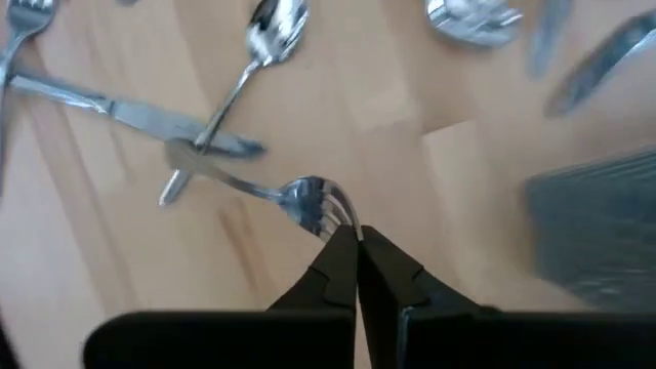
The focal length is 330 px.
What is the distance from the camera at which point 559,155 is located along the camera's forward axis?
10.12 inches

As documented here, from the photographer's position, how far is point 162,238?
23.9cm

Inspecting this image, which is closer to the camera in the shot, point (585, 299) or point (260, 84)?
point (260, 84)

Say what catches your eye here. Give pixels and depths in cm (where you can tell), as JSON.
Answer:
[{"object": "slim shiny silver metal fork", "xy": [309, 195]}, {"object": "crossed silver spoon", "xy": [269, 34], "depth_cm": 22.4}]

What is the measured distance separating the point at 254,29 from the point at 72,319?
0.243 metres

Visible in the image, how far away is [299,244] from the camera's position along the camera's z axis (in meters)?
0.246

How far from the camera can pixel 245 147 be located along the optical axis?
9.39 inches

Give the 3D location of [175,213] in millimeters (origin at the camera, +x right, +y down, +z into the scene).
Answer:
(-108, 22, 238)

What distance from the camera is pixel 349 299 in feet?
0.200

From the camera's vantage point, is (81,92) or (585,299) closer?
(81,92)

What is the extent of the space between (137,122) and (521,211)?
0.953 feet

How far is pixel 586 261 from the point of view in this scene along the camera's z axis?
0.264 meters

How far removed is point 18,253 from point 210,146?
154 mm

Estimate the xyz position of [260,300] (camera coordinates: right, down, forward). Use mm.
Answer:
(-49, 88, 247)

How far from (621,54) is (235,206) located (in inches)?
12.33

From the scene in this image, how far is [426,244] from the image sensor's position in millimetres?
254

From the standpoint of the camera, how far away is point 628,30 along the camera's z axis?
0.830ft
